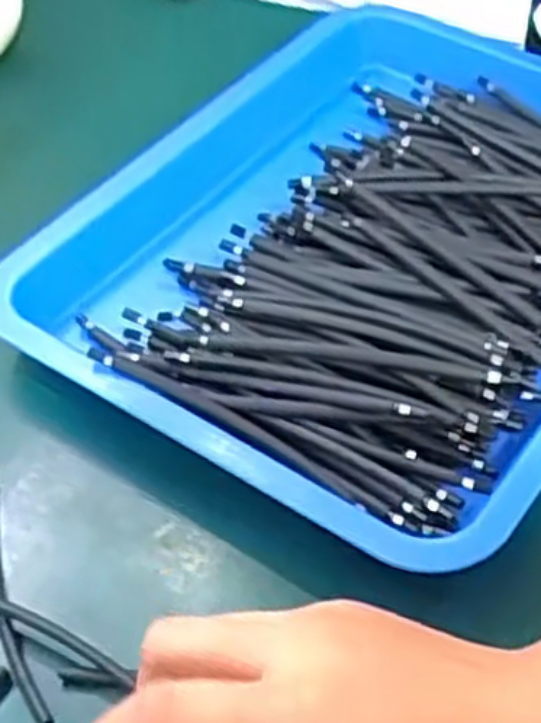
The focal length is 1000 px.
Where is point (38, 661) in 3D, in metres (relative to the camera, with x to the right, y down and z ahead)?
(-0.085, 0.110, 0.365)

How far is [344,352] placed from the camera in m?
0.421

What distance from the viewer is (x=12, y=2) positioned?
644mm

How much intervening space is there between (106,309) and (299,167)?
15.0 cm

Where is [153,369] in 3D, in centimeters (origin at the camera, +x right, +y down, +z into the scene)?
(-5.0, 0.4, 43.5)

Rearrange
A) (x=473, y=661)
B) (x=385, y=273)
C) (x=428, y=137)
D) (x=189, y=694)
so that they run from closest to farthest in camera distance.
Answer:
1. (x=189, y=694)
2. (x=473, y=661)
3. (x=385, y=273)
4. (x=428, y=137)

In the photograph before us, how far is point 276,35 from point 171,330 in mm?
331

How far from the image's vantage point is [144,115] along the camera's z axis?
71.3 cm

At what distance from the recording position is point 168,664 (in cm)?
29.3

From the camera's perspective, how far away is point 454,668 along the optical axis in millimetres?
293

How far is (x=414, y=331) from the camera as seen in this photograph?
1.392ft

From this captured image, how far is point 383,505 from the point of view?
389 millimetres

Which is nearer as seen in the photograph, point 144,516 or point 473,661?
point 473,661

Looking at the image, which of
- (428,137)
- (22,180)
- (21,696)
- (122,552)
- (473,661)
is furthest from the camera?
(22,180)

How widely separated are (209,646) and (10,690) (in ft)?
0.358

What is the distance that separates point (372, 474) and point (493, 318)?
94 mm

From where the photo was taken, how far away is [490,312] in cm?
43.5

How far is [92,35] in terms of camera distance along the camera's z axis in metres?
0.696

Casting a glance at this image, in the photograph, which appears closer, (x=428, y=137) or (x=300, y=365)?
(x=300, y=365)

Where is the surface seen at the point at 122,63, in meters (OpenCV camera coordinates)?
(-0.098, -0.198, 0.705)

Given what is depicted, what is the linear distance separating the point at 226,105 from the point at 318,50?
0.078 metres

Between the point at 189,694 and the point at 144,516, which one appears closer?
the point at 189,694

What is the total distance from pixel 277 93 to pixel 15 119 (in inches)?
7.51
